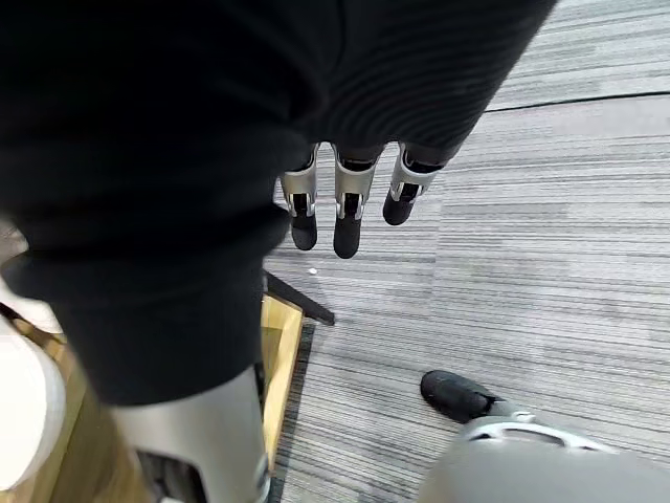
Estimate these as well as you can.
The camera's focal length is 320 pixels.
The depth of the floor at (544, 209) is 560mm.
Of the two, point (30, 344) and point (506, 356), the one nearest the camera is point (30, 344).
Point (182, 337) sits 50mm from the camera.
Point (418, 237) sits 626mm from the camera.
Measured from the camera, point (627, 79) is 570mm away.
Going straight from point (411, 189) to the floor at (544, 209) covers 548mm.
